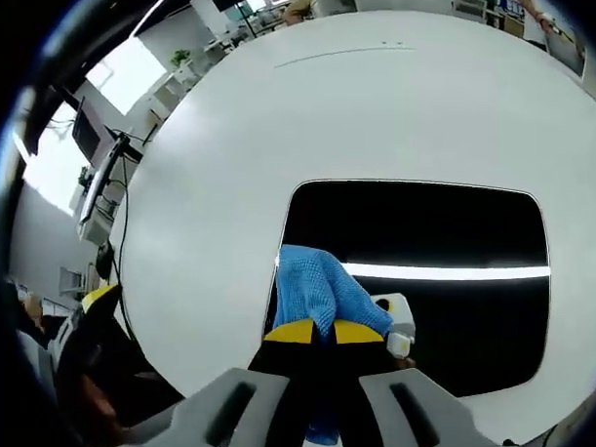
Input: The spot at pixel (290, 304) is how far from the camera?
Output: approx. 11.4 cm
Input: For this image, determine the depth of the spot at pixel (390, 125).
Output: approx. 17.6 cm
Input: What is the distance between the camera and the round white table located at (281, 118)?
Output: approx. 24.0 cm
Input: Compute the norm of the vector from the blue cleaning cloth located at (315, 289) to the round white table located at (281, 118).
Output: approx. 21.9 cm
